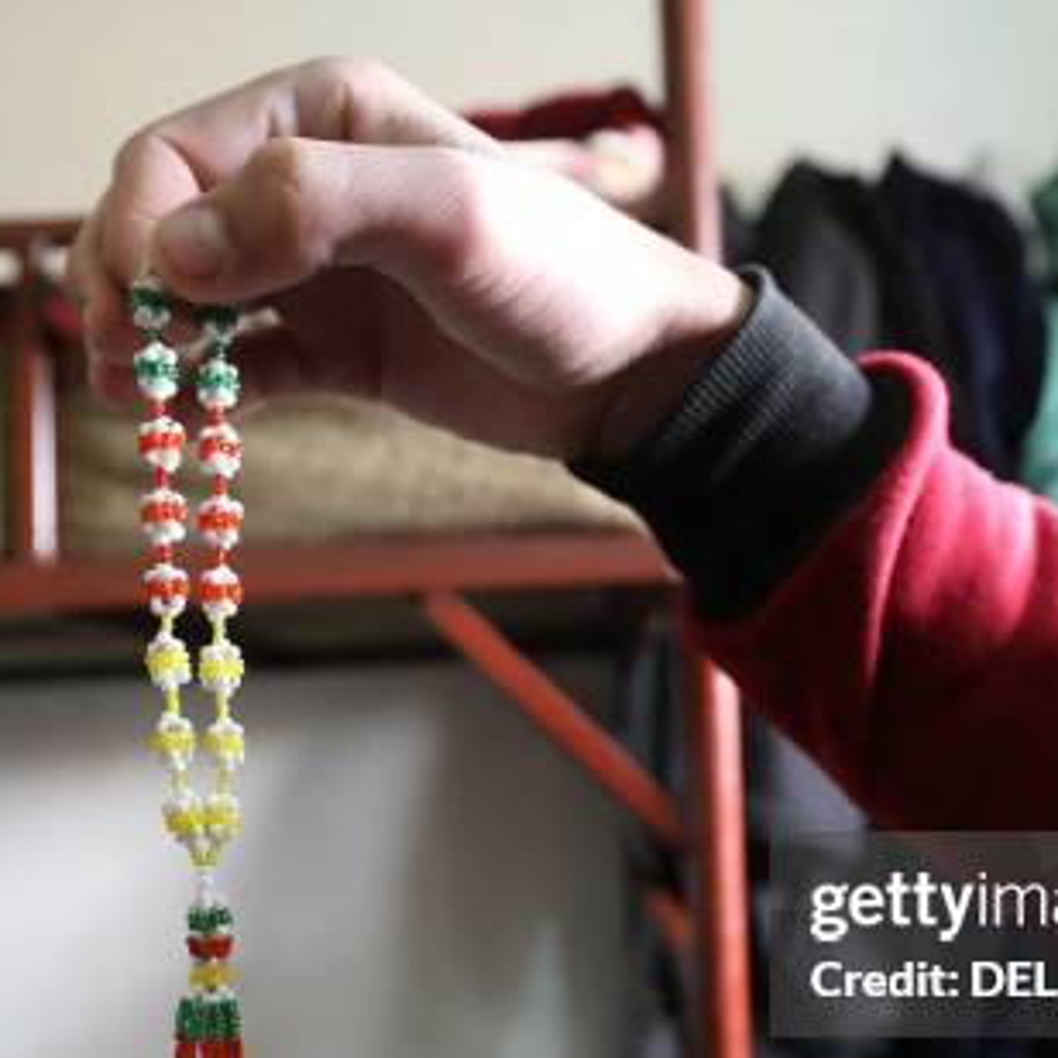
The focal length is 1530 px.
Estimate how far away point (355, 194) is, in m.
0.333
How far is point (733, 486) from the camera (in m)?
0.397
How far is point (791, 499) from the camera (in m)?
0.397
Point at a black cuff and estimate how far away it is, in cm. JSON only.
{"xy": [757, 455], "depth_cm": 39.3}
